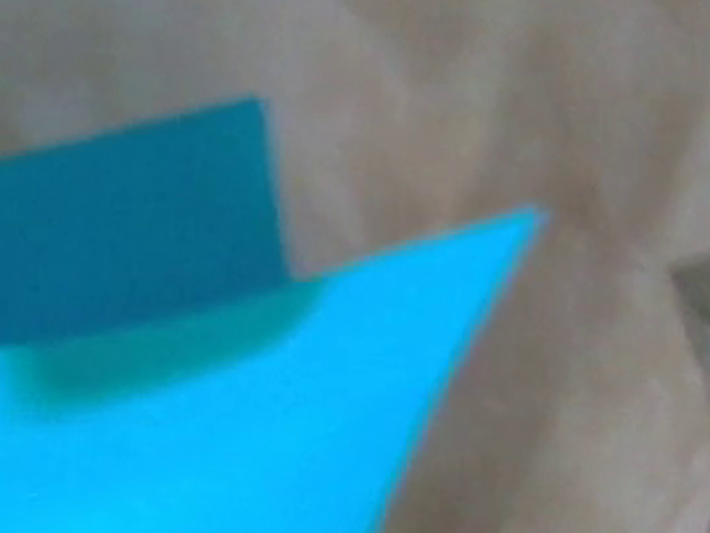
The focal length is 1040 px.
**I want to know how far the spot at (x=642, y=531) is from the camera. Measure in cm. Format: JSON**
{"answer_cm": 29.2}

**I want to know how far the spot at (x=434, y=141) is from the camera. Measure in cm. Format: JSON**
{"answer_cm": 19.7}

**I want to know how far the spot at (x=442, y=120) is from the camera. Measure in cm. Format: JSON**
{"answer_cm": 19.8}

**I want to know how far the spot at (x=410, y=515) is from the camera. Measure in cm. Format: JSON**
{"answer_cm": 20.2}

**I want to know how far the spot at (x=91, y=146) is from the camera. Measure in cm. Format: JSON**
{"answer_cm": 13.7}

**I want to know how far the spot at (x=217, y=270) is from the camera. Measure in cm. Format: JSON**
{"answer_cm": 15.6}

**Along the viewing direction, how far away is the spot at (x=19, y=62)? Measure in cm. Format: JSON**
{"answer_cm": 12.8}

